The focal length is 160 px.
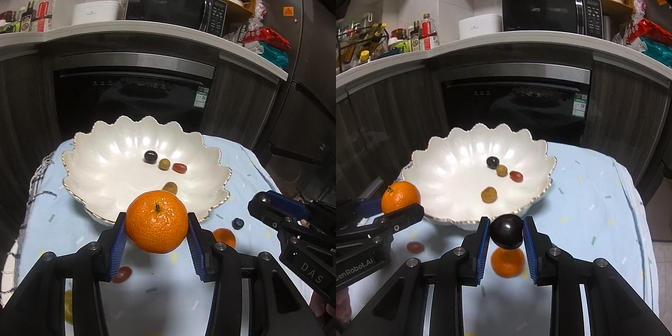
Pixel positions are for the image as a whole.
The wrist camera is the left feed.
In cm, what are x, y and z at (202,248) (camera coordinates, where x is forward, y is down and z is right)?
(7.6, 4.3, 2.0)

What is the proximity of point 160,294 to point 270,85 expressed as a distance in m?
0.781

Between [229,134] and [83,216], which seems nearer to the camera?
[83,216]

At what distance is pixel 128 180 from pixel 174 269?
0.172 metres

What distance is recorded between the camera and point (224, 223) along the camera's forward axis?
10.08 inches

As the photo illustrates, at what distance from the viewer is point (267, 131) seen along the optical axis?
63.8 centimetres

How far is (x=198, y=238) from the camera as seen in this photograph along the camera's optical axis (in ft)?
0.280

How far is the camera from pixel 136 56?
41.7 centimetres

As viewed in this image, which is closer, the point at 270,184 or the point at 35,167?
the point at 270,184

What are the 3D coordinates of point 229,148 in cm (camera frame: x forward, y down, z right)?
(45.1, -6.0, 18.6)

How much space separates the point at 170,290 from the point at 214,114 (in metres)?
0.608

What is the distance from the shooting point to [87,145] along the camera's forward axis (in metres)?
0.270

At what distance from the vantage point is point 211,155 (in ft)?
1.032

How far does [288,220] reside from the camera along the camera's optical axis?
0.313ft

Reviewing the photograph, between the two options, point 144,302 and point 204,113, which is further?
point 204,113

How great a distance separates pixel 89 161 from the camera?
0.266m

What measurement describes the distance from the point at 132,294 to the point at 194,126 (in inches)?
23.74
